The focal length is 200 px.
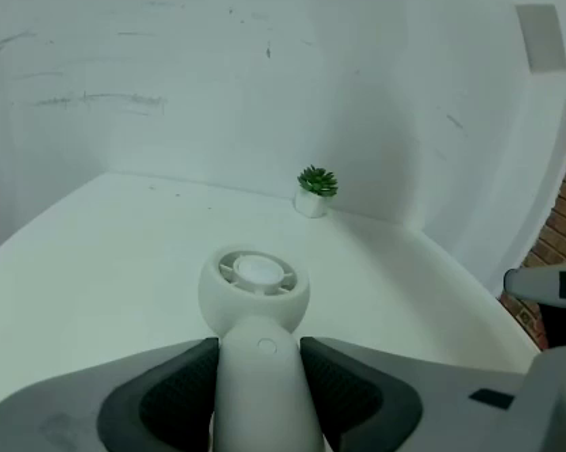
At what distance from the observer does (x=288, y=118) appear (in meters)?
0.344

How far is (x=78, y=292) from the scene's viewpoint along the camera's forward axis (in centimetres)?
10.4

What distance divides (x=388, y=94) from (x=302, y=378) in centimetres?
47.8

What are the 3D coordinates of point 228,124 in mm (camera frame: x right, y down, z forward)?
(-89, -176, 324)

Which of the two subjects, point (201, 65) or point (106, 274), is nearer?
point (106, 274)

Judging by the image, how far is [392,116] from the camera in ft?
1.252

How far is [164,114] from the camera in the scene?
0.288m

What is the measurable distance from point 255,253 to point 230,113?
29.8cm

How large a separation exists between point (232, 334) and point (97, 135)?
41.4 cm

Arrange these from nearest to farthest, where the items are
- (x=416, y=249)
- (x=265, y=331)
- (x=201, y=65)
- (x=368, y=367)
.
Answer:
(x=368, y=367) < (x=265, y=331) < (x=201, y=65) < (x=416, y=249)

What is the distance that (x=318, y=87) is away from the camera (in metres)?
0.329

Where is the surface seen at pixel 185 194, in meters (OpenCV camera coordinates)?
(-0.154, -0.052, 0.301)

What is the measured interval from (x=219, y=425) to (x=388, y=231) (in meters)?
0.471

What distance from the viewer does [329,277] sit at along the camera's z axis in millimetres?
228

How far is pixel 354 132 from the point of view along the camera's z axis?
382 mm

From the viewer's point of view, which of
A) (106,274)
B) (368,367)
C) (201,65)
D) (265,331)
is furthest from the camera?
(201,65)

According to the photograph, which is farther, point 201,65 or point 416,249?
point 416,249

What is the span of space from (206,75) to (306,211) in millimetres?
281

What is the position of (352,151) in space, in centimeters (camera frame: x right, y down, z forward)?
(14.0, -14.9, 39.9)

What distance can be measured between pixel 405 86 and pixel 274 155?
1.020ft

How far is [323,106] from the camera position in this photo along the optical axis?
347 mm

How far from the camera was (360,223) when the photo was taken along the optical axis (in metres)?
0.426

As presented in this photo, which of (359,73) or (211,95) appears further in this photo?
(359,73)
